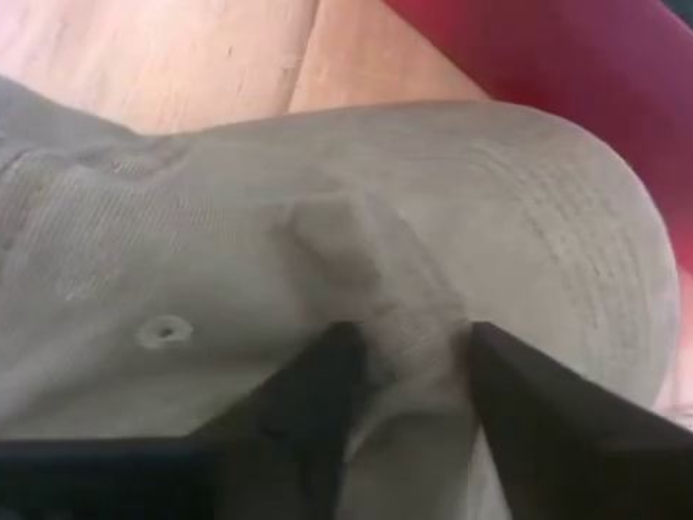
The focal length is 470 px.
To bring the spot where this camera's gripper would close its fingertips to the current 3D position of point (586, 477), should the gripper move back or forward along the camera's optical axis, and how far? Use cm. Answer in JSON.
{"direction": "back", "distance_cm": 5.1}

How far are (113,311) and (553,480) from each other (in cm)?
8.6

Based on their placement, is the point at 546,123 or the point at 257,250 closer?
the point at 257,250

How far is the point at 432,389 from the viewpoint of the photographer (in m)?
0.101

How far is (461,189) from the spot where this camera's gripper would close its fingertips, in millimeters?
42

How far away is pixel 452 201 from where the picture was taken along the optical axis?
0.118 metres

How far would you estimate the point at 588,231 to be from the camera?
0.126 m

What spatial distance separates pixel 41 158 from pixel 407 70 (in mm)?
121

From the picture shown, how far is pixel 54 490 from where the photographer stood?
0.036m

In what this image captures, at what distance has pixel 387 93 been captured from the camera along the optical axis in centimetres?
16.6

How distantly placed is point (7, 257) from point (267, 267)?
50mm

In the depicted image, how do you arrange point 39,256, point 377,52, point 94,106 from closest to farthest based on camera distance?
point 39,256 < point 94,106 < point 377,52

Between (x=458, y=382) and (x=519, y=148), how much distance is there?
72mm

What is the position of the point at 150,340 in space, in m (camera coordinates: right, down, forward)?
(-0.040, 0.017, 0.099)

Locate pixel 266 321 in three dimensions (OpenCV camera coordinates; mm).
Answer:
(-17, 13, 101)

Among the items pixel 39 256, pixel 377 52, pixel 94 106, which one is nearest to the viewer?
pixel 39 256

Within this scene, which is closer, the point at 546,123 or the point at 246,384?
the point at 246,384

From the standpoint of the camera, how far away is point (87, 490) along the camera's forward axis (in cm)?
3.6

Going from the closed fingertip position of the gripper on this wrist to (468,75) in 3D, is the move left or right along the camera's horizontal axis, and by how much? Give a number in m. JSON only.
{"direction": "right", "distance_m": 0.030}

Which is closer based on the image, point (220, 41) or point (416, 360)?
point (416, 360)

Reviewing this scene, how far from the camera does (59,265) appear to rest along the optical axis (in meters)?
0.096

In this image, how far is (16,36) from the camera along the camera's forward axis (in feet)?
0.468

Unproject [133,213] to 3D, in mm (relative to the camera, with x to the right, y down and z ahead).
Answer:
(-44, -10, 99)

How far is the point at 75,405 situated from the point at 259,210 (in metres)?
0.054

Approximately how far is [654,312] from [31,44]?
0.200 metres

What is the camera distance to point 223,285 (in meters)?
0.100

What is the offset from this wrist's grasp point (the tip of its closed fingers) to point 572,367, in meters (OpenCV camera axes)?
(0.042, 0.009, 0.010)
